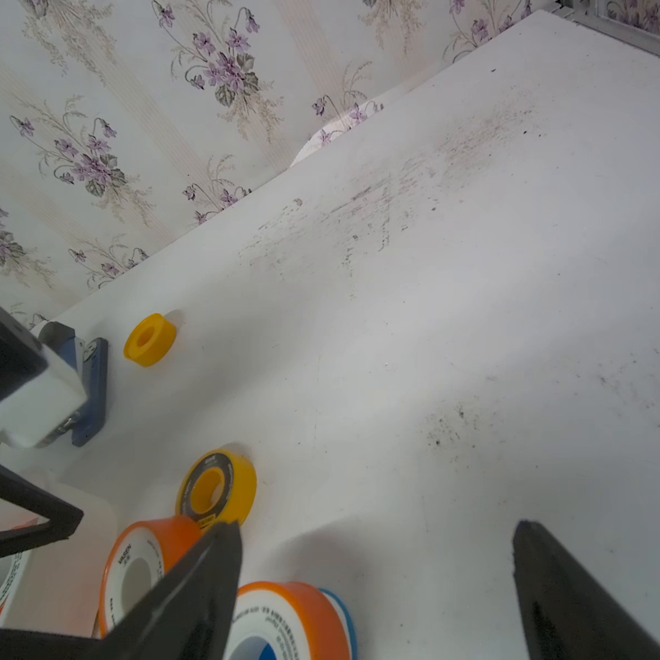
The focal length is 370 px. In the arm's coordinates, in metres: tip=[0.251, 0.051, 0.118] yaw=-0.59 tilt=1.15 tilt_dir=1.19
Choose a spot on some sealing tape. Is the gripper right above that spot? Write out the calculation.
Sealing tape: pixel (215, 496)
Going straight down, the gripper lands at: (472, 584)
Gap right in the picture: about -0.165 m
Gap up in the picture: about 0.051 m
Picture right, in the arm's axes = (cos(yaw), sin(yaw)) = (cos(-0.59), sin(-0.59)) = (0.831, -0.556)
Picture up, in the arm's axes = (-sin(yaw), cos(yaw)) = (0.556, 0.831)
Move = gap right * picture right + gap up * picture up = -0.165 * (0.831, -0.556) + 0.051 * (0.556, 0.831) = (-0.109, 0.134) m
Target = tip + move = (0.251, 0.051) + (-0.109, 0.134) = (0.142, 0.185) m
Length of the move = sqrt((-0.109)^2 + 0.134^2) = 0.173 m
Lined up (within 0.02 m)? 0.173 >= 0.02, so no
